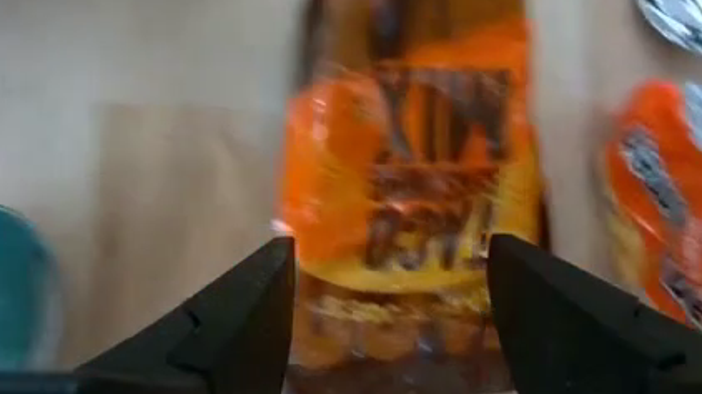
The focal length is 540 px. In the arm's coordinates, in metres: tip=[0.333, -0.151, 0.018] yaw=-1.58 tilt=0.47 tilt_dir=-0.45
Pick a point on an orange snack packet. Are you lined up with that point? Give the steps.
Orange snack packet: pixel (411, 167)
Spot straight below the gripper: (376, 250)
Offset right in the picture ≈ 0.007 m
Offset up in the picture ≈ 0.019 m
Picture right, in the arm's axes = (cos(yaw), sin(yaw)) = (cos(-1.58), sin(-1.58)) = (-0.009, -1.000)
Picture up, in the arm's axes = (-sin(yaw), cos(yaw)) = (1.000, -0.009)
Move = offset right × picture right + offset up × picture up = 0.007 × (-0.009, -1.000) + 0.019 × (1.000, -0.009) = (0.019, -0.007) m
New position = tip + move = (0.333, -0.151) + (0.019, -0.007) = (0.352, -0.158) m
Length of the move = √(0.019² + (-0.007)²) = 0.02025 m
Lined up (within 0.02 m)? 0.02025 ≥ 0.02, so no
